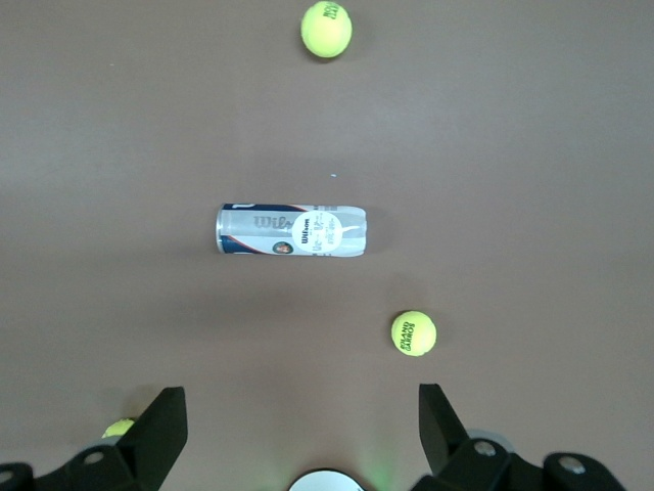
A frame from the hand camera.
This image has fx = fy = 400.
You're looking through the wrist camera. How would you move to aim straight at the can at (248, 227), in meters? Use a full sentence.

You point straight at the can after moving 0.098 m to the left and 0.041 m up.

Along the approach vector, what's the offset from the TCP to the can, in meters? Use a full sentence.

Ignoring sideways offset, the can is ahead of the fingertips along the gripper's axis by 0.399 m.

